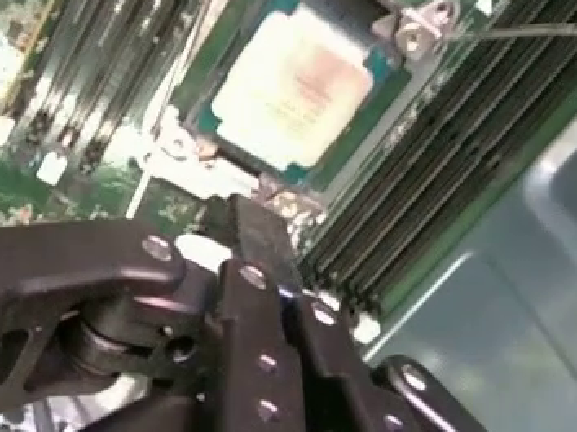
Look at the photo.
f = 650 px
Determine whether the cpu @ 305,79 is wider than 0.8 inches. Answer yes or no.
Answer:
Yes
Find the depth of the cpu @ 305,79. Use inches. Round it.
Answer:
The depth is 8 inches.
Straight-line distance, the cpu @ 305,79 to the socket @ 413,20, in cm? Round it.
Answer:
roughly 4 centimetres
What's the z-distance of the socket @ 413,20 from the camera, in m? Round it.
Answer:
Depth: 0.21 metres.
